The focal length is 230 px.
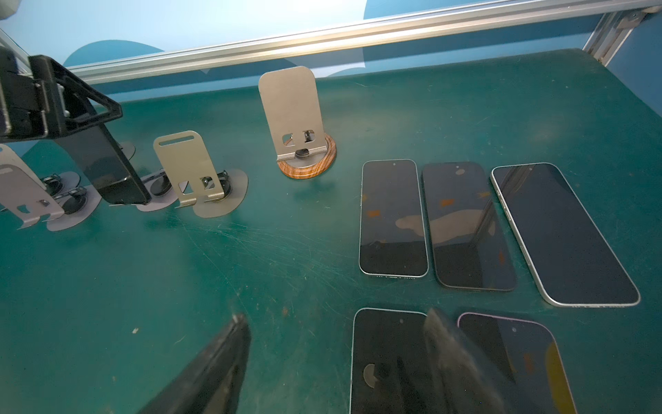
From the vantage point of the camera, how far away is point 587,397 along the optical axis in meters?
0.169

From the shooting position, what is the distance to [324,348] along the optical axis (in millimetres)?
214

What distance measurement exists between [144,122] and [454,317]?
0.648 meters

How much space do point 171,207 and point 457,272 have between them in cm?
38.7

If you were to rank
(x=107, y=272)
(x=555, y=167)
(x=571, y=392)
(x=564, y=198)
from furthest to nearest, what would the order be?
(x=107, y=272) → (x=555, y=167) → (x=564, y=198) → (x=571, y=392)

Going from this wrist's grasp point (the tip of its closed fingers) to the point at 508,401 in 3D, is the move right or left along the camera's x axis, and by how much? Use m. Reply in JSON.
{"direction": "right", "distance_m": 0.042}

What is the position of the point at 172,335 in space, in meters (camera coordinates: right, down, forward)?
(-0.167, 0.142, 0.242)

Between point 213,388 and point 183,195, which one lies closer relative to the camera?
point 213,388

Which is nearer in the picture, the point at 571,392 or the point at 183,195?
the point at 571,392

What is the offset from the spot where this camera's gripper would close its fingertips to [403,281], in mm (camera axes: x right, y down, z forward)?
(72, 37, 142)

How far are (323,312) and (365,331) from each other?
4.4 cm

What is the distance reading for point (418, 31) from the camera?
1.273ft

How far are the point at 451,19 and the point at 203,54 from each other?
451mm

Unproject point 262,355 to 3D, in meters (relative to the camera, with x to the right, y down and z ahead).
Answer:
(-0.066, 0.145, 0.218)

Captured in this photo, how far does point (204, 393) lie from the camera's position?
0.067 m

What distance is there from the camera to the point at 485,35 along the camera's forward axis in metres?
0.420

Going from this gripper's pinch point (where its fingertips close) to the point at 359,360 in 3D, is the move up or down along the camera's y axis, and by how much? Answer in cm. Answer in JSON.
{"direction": "down", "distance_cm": 8.7}

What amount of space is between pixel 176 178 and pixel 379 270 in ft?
0.867

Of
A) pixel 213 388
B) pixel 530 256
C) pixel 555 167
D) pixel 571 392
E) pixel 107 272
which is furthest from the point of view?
pixel 107 272

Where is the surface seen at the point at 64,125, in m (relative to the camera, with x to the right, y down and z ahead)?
(-0.279, -0.062, 0.241)

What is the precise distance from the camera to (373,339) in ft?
0.678

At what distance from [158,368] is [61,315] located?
0.520 ft

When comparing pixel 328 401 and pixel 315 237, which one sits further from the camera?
pixel 315 237

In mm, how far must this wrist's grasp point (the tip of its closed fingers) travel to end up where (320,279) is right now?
161

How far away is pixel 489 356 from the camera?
18.9 centimetres

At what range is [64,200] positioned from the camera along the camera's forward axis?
1.277 ft

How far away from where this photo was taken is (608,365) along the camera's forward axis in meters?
0.177
